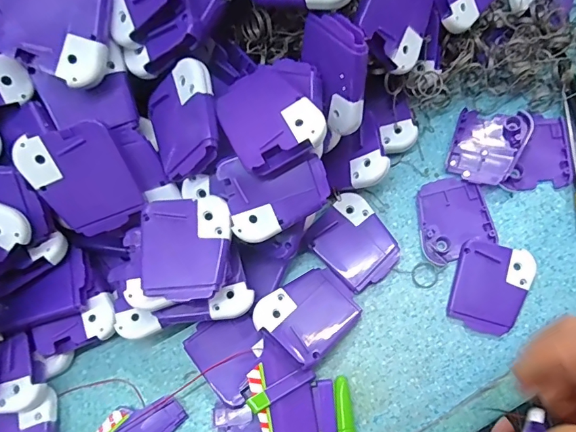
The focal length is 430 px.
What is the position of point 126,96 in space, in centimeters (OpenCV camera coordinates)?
(-9.5, -7.1, 28.9)

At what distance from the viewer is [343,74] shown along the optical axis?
259mm

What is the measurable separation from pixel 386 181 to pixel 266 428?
19.1 centimetres

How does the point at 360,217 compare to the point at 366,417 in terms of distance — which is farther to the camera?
the point at 360,217

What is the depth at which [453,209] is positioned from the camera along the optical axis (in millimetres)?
307

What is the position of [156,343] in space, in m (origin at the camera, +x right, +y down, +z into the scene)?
(-0.089, 0.090, 0.312)

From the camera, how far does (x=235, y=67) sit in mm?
300

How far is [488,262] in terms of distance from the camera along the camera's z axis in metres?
0.284

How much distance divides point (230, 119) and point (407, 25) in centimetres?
13.0

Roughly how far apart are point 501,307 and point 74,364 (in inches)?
11.67

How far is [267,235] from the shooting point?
26.6 centimetres

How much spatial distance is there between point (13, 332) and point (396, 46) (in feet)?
0.999

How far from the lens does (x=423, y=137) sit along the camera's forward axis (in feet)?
1.087

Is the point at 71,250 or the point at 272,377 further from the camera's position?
the point at 71,250

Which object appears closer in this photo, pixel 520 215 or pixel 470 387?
pixel 470 387

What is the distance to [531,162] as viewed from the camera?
1.006 ft

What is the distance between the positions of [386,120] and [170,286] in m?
0.188

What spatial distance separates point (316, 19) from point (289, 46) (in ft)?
0.117

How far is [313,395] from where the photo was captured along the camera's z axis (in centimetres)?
27.6

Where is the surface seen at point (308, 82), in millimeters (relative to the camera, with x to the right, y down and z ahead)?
(15, -79, 269)

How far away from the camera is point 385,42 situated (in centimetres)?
27.7
